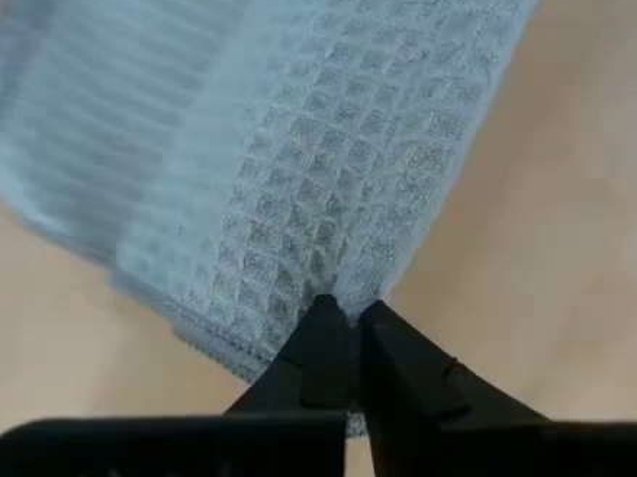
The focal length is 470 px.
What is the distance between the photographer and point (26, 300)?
15.4 centimetres

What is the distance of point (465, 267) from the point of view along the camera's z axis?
6.85 inches

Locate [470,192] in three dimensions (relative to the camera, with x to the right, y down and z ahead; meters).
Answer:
(0.055, -0.017, 0.170)

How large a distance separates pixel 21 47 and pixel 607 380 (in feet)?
0.79

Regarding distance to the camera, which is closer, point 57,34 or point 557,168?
point 57,34

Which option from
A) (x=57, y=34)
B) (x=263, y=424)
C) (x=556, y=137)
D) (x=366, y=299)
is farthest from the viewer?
(x=556, y=137)

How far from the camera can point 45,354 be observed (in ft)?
0.52

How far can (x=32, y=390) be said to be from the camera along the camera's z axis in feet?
0.52

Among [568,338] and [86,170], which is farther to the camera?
[568,338]

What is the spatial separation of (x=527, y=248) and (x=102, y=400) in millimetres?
163

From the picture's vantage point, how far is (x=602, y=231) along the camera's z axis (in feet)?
0.59

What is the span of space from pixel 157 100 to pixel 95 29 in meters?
0.03

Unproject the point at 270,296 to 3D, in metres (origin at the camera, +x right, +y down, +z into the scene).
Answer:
(-0.011, 0.013, 0.109)

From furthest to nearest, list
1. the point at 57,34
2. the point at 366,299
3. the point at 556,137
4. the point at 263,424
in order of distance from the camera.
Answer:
the point at 556,137 → the point at 57,34 → the point at 366,299 → the point at 263,424

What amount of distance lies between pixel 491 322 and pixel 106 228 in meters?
0.14

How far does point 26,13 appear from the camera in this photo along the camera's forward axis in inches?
5.53

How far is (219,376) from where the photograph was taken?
6.55 inches

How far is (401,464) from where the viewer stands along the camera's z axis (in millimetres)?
65

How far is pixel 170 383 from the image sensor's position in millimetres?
164

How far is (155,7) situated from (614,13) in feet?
0.52

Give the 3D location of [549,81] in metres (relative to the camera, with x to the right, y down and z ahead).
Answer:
(0.082, -0.056, 0.169)

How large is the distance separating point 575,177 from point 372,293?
11.5cm

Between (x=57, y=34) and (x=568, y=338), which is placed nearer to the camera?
(x=57, y=34)
